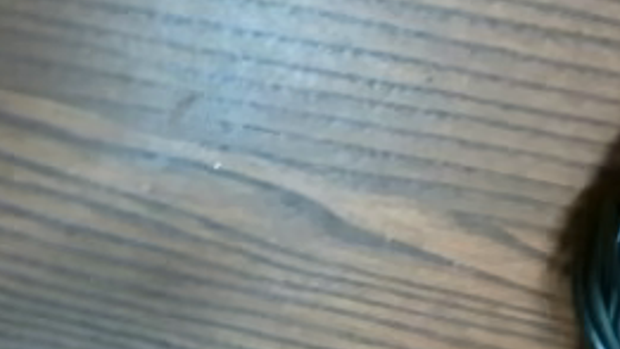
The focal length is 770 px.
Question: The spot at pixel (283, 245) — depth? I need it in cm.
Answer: 21.7 cm

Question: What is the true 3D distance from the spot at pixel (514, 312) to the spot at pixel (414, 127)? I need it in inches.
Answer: 2.7 in

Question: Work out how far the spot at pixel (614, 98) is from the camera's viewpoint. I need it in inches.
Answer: 9.5 in

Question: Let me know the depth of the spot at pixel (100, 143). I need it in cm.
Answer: 19.9 cm

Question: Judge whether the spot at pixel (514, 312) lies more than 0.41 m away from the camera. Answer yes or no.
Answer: No

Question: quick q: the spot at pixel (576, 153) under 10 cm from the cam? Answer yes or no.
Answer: No

